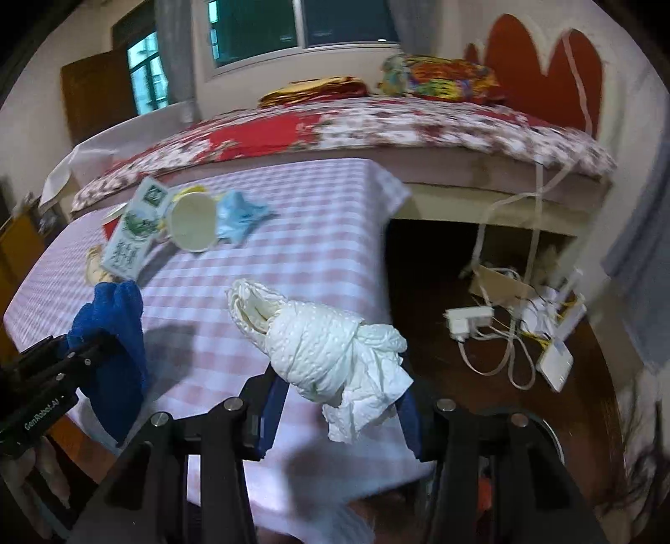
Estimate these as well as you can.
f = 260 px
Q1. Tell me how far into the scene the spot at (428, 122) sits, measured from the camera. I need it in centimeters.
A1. About 41.7 centimeters

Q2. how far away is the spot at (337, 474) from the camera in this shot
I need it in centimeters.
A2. About 11.2 centimeters

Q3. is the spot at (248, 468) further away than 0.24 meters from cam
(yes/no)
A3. No

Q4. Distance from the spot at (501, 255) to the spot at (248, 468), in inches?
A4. About 36.3 inches

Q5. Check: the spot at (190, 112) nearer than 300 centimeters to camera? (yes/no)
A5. Yes

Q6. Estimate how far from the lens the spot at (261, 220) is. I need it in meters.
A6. About 0.309 meters

